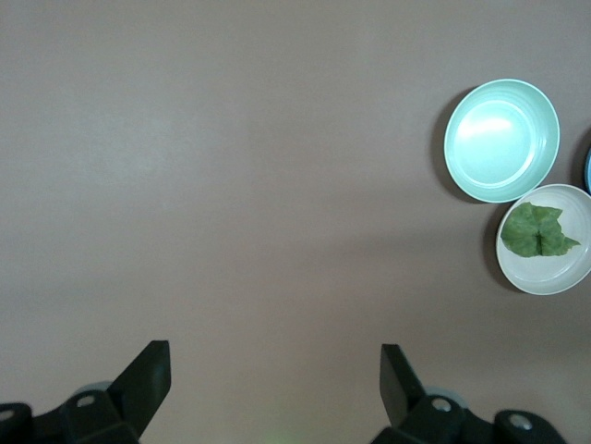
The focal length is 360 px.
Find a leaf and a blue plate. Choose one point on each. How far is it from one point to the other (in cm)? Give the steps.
Leaf: pixel (532, 230), depth: about 61.3 cm
Blue plate: pixel (501, 141), depth: about 60.6 cm
Offset in the image plane: about 16.3 cm
Depth offset = 61.3 - 60.6 = 0.7 cm
Straight-line distance = sqrt(offset in the image plane^2 + depth offset^2) = sqrt(16.3^2 + 0.7^2) = 16.3 cm
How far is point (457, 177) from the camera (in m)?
0.60
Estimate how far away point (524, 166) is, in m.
0.61
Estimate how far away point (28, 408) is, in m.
0.11
